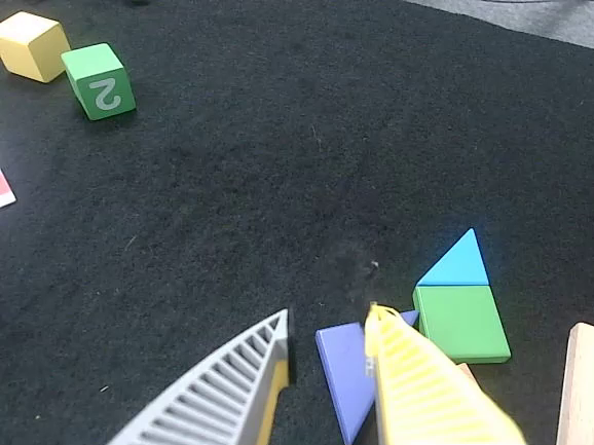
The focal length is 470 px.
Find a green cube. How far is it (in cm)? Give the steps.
Location: (97, 80)
Endpoints: (86, 46), (112, 115)
Size in the image = √((112 - 86)² + (115 - 46)²) = 74 px
True size ≈ 4.1 cm
Distance from the camera = focal length × true size / size in the image = 470 × 4.1 / 74 = 26.0 cm
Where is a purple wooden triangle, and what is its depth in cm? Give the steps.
Location: (345, 375)
Endpoints: (337, 326), (360, 431)
Size in the image = √((360 - 337)² + (431 - 326)²) = 107 px
True size ≈ 4.1 cm
Distance from the camera = focal length × true size / size in the image = 470 × 4.1 / 107 = 18.0 cm
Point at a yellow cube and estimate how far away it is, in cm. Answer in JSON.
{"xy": [34, 44], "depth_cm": 26.7}
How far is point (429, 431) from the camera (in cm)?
8.7
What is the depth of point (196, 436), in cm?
8.6
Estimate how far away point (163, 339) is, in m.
0.19
